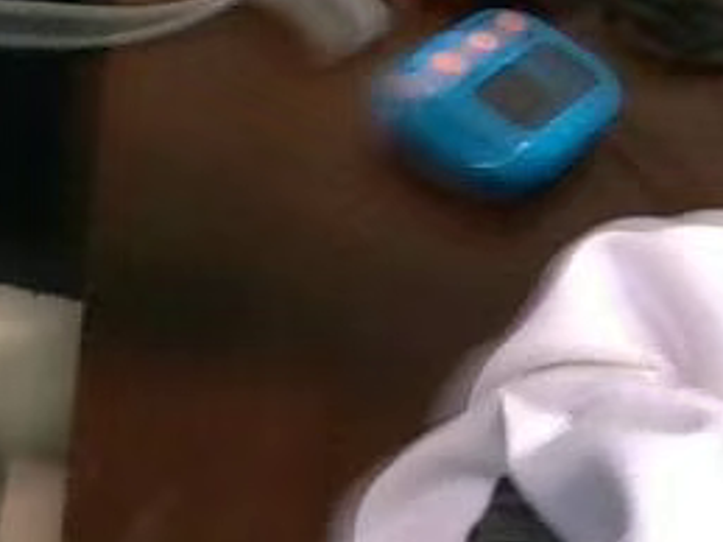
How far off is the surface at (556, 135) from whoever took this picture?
approx. 324 mm
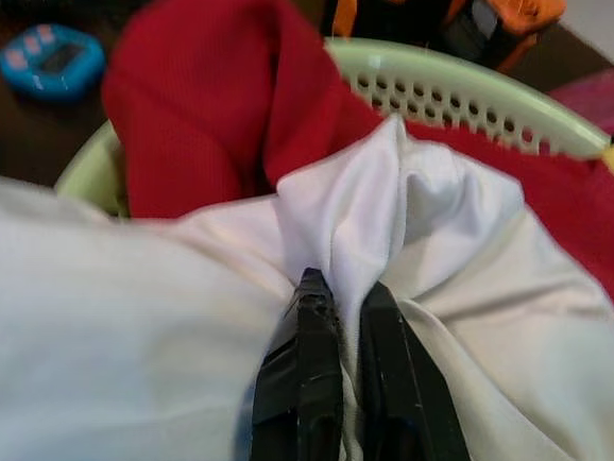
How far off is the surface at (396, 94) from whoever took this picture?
approx. 238 mm
